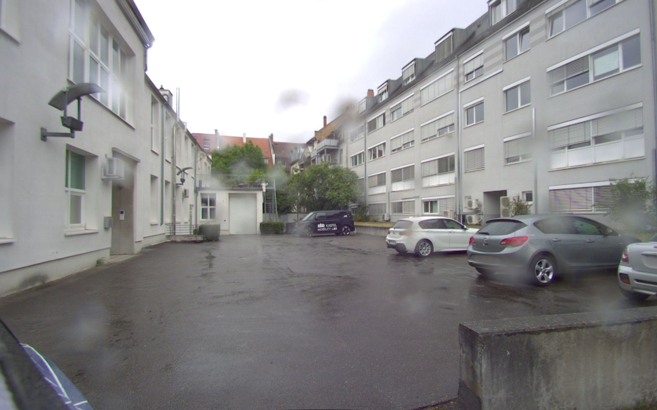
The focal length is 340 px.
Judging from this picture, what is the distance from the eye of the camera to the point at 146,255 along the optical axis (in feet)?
41.9

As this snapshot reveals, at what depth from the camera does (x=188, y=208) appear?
26.7 meters

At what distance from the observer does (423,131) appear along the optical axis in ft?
94.3

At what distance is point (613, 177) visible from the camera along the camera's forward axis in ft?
49.2

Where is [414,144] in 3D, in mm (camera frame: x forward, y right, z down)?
(29777, 7952, -5014)

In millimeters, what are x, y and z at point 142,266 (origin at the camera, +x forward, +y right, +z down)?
(10042, -5325, 1786)

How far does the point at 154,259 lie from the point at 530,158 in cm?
2191

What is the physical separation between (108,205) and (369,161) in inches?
1229

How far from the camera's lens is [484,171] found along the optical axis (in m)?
22.1

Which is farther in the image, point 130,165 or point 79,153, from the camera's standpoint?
point 130,165

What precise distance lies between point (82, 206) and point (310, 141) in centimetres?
4996

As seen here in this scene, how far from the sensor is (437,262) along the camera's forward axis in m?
11.8

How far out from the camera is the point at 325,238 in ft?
80.1

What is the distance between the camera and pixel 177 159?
23551 mm

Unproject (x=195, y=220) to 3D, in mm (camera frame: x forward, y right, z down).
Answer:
(29217, -10924, 1365)

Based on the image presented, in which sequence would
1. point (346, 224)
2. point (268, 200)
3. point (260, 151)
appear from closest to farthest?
point (346, 224), point (268, 200), point (260, 151)

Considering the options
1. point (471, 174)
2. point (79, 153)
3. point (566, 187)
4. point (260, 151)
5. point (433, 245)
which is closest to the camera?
point (79, 153)

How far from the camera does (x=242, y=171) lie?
197 ft

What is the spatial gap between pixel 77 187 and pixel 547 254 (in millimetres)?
12071

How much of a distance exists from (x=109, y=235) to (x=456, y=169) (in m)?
21.8

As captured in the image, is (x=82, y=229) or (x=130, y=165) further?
(x=130, y=165)

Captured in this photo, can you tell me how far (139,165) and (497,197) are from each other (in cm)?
2088

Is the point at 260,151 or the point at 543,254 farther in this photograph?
the point at 260,151
